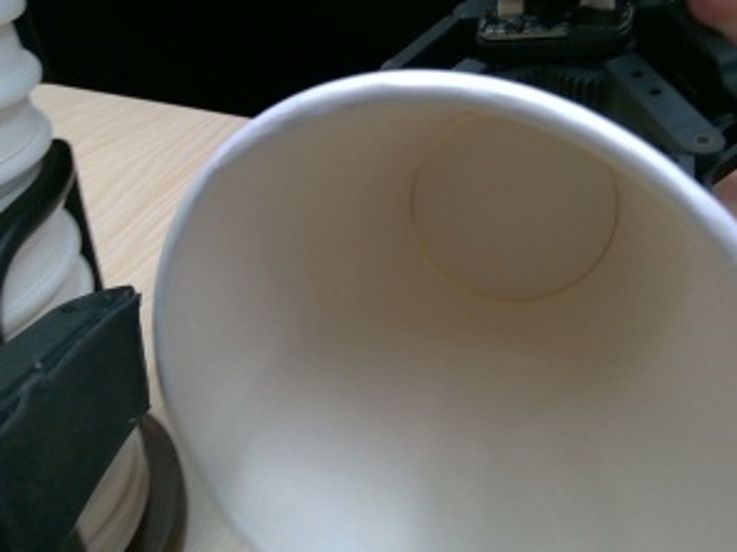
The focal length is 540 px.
Which is nearer in depth, pixel (257, 205) or pixel (688, 48)?
Answer: pixel (257, 205)
Compute the depth of pixel (237, 423) in camera coordinates. (in cm) Number only.
Answer: 7.7
How far apart are pixel (257, 205) and pixel (237, 423) in real space, point to point in cm? Number only.
Answer: 3.2
Give an estimate of the distance between pixel (688, 48) and pixel (695, 36). (in cm) Number only.
Answer: 0.4
Which is nearest the camera out of pixel (656, 471) and pixel (516, 431)?
Answer: pixel (656, 471)
